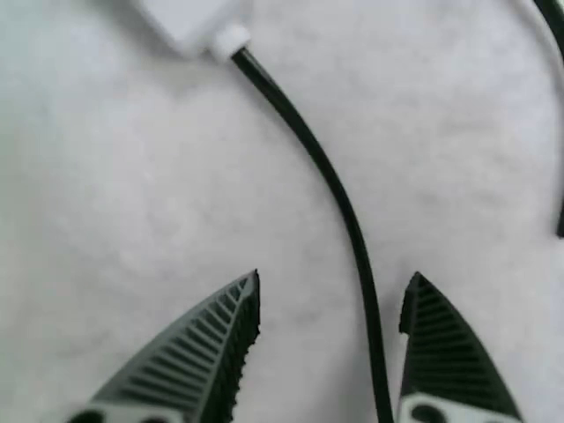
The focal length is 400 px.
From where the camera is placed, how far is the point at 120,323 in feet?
0.454

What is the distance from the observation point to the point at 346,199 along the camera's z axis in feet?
0.406

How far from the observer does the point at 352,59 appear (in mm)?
117

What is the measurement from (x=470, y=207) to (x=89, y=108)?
0.121 m

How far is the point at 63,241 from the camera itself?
132 millimetres

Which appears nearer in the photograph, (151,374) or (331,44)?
(151,374)

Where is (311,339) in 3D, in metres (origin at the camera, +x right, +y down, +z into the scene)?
(0.013, 0.045, 0.138)

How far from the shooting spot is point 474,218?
126mm

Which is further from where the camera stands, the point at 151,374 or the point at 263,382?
the point at 263,382

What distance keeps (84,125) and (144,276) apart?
5.1 cm

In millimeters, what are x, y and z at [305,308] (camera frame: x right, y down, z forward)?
(11, 34, 135)

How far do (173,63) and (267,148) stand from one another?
3.7 cm

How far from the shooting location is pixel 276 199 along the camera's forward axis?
0.127 metres

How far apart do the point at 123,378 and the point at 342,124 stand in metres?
0.088

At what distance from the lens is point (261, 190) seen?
12.7cm

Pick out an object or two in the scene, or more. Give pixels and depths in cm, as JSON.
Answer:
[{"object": "white end block", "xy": [189, 20], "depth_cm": 11.1}]

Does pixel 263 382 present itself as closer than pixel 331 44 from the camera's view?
No

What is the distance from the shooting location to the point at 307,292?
5.26 inches
